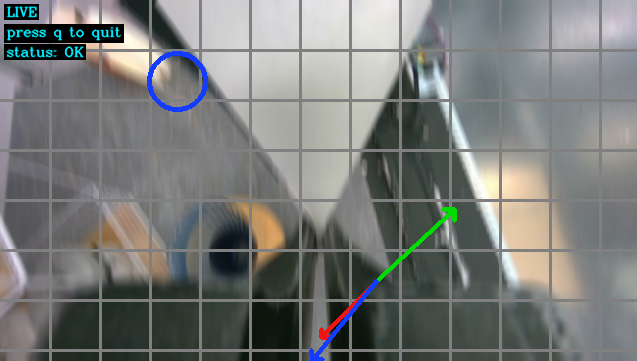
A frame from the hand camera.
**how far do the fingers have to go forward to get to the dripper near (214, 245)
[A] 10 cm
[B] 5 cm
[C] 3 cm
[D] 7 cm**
[A] 10 cm

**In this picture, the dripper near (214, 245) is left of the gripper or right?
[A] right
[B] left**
[B] left

